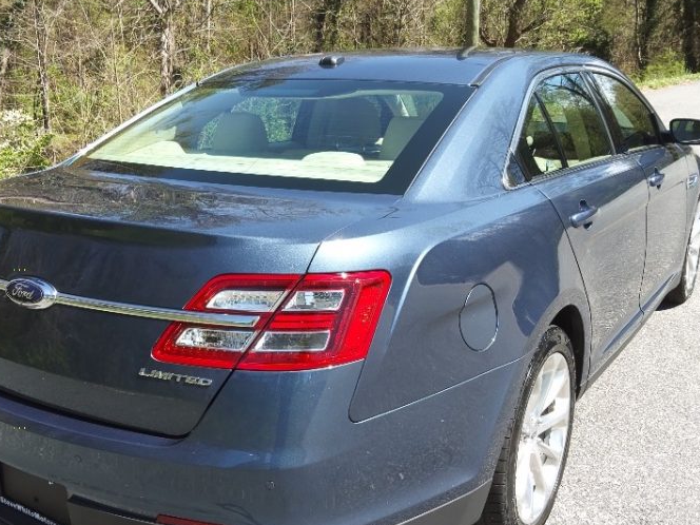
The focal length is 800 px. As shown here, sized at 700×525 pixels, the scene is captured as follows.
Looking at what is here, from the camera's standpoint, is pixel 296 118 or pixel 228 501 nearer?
pixel 228 501

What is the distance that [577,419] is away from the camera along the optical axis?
3.71 m

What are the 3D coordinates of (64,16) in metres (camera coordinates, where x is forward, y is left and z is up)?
(19.59, 7.07, 6.10)

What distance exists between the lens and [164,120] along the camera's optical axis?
10.6 feet

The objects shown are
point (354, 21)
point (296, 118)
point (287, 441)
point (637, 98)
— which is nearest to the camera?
point (287, 441)

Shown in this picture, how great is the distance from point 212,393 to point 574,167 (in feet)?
6.43

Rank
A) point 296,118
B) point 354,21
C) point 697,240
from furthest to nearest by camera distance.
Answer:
point 354,21 > point 697,240 > point 296,118

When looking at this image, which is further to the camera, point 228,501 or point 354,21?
point 354,21

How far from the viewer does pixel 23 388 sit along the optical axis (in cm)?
207

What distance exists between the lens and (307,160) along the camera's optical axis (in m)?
2.65

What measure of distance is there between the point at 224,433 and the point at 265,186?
0.83 metres

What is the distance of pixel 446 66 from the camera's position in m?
3.11

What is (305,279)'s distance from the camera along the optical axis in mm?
1851

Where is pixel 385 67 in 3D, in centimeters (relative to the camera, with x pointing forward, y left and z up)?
(319, -14, 77)

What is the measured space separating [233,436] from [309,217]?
23.2 inches

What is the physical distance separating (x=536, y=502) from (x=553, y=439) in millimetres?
259

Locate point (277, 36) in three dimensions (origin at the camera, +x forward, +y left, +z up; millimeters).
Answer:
(22329, 2023, 6300)

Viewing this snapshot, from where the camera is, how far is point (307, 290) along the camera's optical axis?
185 cm

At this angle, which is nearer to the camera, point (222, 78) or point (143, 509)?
point (143, 509)

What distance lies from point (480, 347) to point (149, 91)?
15.4m

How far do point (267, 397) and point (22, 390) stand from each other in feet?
2.44

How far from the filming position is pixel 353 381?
6.11 feet

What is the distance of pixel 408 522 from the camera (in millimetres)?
2052
